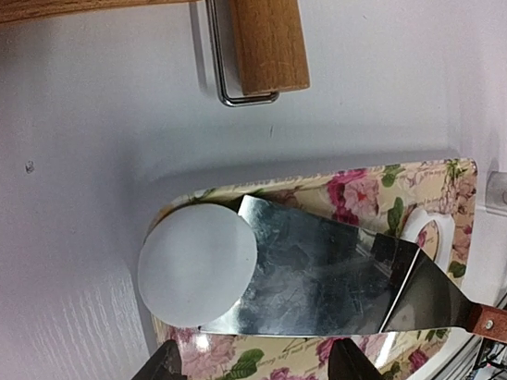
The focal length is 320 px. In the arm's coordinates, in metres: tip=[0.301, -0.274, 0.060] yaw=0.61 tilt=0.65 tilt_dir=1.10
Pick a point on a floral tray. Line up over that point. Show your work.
Floral tray: at (243, 377)
Where the gripper would land: (209, 304)
Gap right in the picture ~ 0.022 m
Gap up in the picture ~ -0.062 m
Picture right, in the arm's axes = (cos(yaw), sin(yaw)) = (cos(0.61), sin(0.61)) = (0.820, 0.573)
Picture up, in the arm's axes = (-sin(yaw), cos(yaw)) = (-0.573, 0.820)
Move = gap right * picture right + gap up * picture up = 0.022 * (0.820, 0.573) + (-0.062) * (-0.573, 0.820) = (0.054, -0.038) m
Goal = tip + move = (0.301, -0.274) + (0.054, -0.038) = (0.355, -0.312) m
Length of the move = sqrt(0.054**2 + (-0.038)**2) = 0.066 m
Lined up to begin with (within 0.02 m)? 0.066 >= 0.02, so no
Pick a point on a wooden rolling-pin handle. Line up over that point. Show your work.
Wooden rolling-pin handle: at (264, 3)
Where the gripper would land: (209, 304)
Gap right in the picture ~ 0.021 m
Gap up in the picture ~ 0.124 m
Picture right, in the arm's axes = (cos(yaw), sin(yaw)) = (cos(0.61), sin(0.61)) = (0.820, 0.573)
Picture up, in the arm's axes = (-sin(yaw), cos(yaw)) = (-0.573, 0.820)
Move = gap right * picture right + gap up * picture up = 0.021 * (0.820, 0.573) + 0.124 * (-0.573, 0.820) = (-0.054, 0.114) m
Goal = tip + move = (0.301, -0.274) + (-0.054, 0.114) = (0.247, -0.160) m
Length of the move = sqrt((-0.054)**2 + 0.114**2) = 0.126 m
Lined up to begin with (within 0.02 m)? 0.126 >= 0.02, so no
